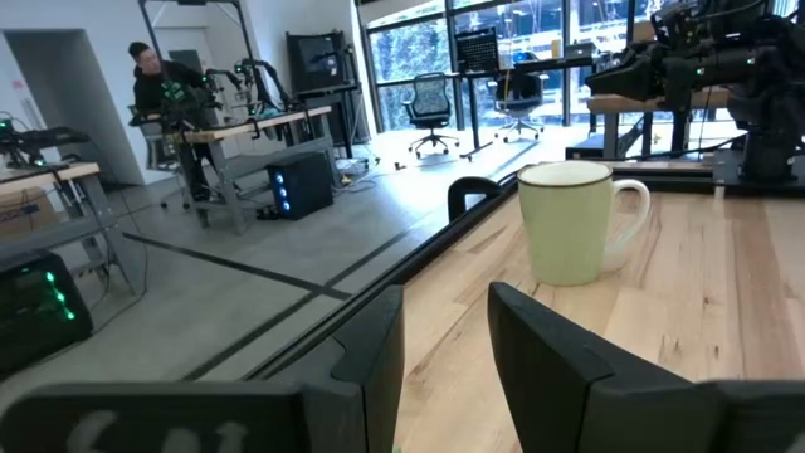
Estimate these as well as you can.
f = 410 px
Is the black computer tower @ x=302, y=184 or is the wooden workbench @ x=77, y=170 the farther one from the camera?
The black computer tower.
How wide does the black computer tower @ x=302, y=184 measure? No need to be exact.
Approx. 530 millimeters.
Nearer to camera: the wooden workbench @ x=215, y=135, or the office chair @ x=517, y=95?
The wooden workbench.
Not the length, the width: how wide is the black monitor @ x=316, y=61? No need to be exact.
Approx. 578 millimeters.
